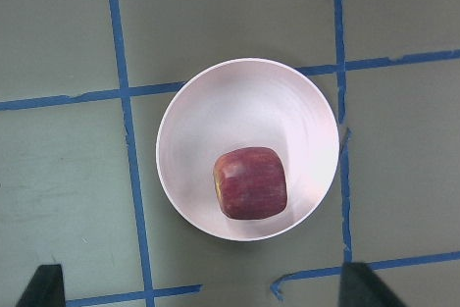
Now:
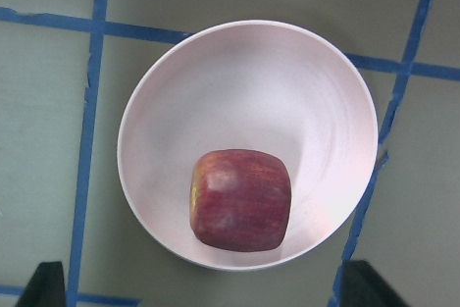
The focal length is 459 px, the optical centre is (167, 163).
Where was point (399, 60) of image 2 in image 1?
[335, 63]
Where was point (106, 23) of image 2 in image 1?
[129, 88]
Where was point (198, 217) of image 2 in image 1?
[224, 198]
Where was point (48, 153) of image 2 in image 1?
[109, 188]
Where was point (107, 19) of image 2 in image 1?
[129, 86]
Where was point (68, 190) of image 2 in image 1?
[129, 212]
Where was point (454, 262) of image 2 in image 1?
[428, 197]
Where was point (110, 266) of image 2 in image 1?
[171, 263]
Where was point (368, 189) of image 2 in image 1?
[342, 158]
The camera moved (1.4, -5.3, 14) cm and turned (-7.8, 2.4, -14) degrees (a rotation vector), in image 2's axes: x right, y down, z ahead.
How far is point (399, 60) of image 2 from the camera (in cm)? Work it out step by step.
Match in image 1: (335, 63)
Lens distortion: small
Without the rotation = (335, 63) rotated by (7.8, -2.4, 14) degrees = (346, 41)
Parallax in x = 346 - 399 = -53 px
Pixels from centre = 346 - 167 = 179 px
Depth = (focal length * move right - pixels from centre * move ahead) / parallax = (459 * 1.4 - 179 * 14) / (-53) = (642.6 - 2506) / (-53) = -1863.4 / (-53) = 35.2 cm
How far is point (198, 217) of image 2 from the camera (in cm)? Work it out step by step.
Match in image 1: (224, 198)
Lens distortion: small
Without the rotation = (224, 198) rotated by (7.8, -2.4, 14) degrees = (202, 146)
Parallax in y = 146 - 217 = -71 px
Pixels from centre = 146 - 163 = -17 px
Depth = (focal length * move down - pixels from centre * move ahead) / parallax = (459 * (-5.3) - (-17) * 14) / (-71) = (-2432.7 - (-238)) / (-71) = -2194.7 / (-71) = 30.9 cm
